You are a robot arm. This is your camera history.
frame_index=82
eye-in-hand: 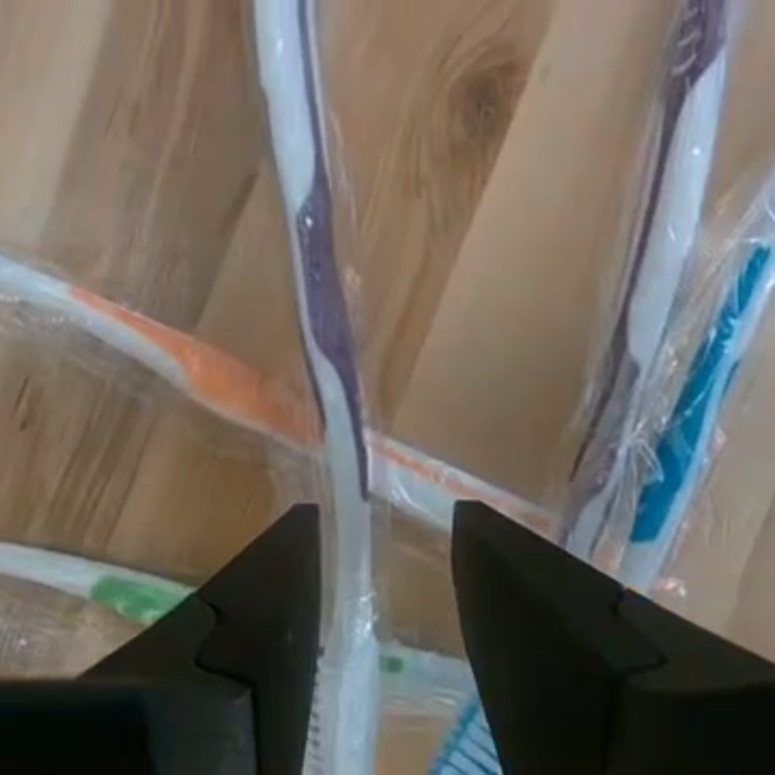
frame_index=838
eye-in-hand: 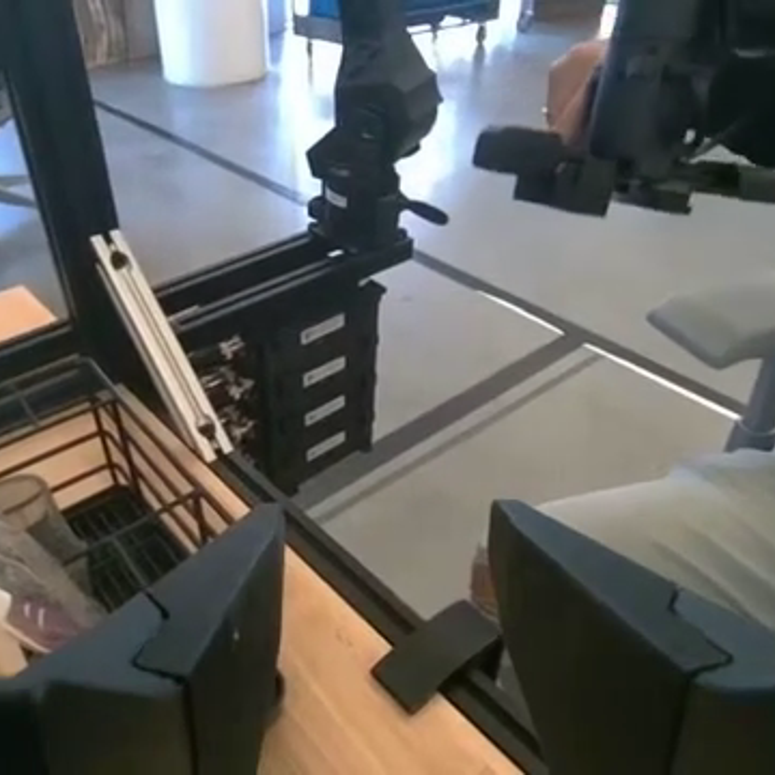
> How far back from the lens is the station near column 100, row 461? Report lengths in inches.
16 inches or so.
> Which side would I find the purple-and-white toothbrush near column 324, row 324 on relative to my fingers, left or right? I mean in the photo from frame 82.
Confirmed: left.
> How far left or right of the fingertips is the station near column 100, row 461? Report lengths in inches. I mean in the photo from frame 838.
Just about 6 inches left.
